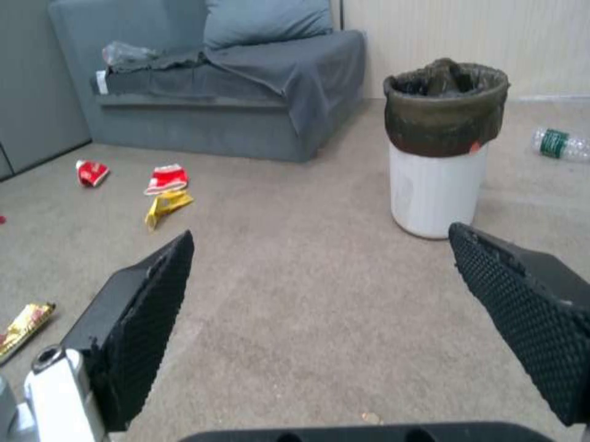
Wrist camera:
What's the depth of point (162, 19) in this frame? 1.90 metres
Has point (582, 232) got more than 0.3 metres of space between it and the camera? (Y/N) Y
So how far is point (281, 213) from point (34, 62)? 1.50 metres
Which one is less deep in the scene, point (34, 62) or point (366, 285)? point (366, 285)
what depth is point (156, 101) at 1.35 metres
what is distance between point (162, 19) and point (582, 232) 2.17 metres
